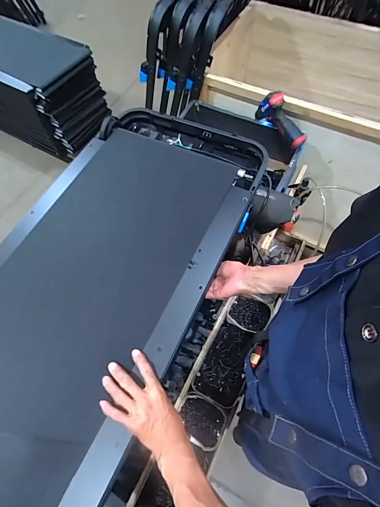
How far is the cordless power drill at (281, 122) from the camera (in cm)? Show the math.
Edges: (260, 102), (306, 139)
Actual size ≈ 20.4 cm
Apparent size = √((306 − 260)² + (139 − 102)²) = 59 px
Focal length ≈ 300 px
Distance from the camera = focal length × actual size ÷ apparent size = 300 × 20.4 ÷ 59 = 103.7 cm
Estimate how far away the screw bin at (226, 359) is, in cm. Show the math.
Edges: (245, 331), (212, 399)
Actual size ≈ 21.4 cm
Apparent size = √((245 − 212)² + (399 − 331)²) = 76 px
Distance from the camera = focal length × actual size ÷ apparent size = 300 × 21.4 ÷ 76 = 84.5 cm
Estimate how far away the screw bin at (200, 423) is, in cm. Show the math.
Edges: (204, 396), (204, 451)
Actual size ≈ 14.1 cm
Apparent size = 451 − 396 = 55 px
Distance from the camera = focal length × actual size ÷ apparent size = 300 × 14.1 ÷ 55 = 76.9 cm
